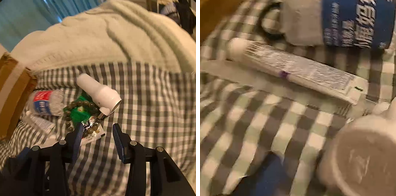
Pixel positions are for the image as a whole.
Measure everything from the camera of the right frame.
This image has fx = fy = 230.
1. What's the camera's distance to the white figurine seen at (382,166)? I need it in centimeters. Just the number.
9
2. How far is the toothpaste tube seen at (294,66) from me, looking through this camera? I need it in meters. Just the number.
0.16
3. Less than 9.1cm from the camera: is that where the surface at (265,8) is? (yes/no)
no
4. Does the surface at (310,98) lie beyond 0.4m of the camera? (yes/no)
no
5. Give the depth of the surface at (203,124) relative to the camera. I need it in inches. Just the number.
6
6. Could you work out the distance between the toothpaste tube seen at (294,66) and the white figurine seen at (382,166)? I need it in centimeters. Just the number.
10
